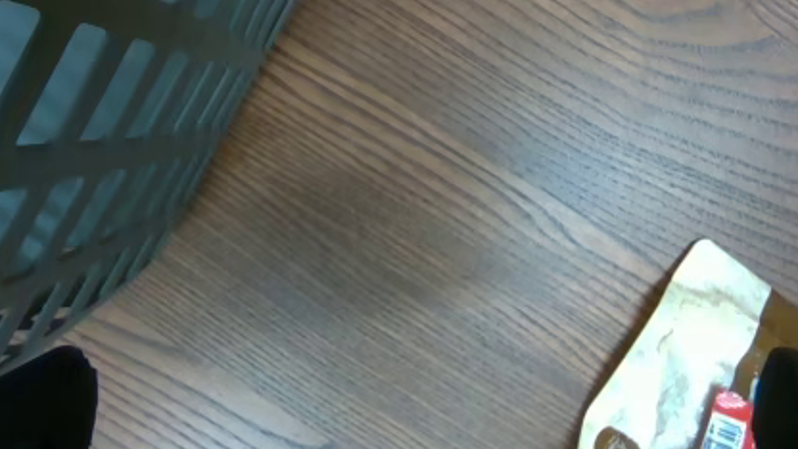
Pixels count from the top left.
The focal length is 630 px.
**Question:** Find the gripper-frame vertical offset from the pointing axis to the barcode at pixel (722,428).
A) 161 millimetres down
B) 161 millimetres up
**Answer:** A) 161 millimetres down

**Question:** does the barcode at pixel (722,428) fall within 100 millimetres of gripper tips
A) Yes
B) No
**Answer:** B) No

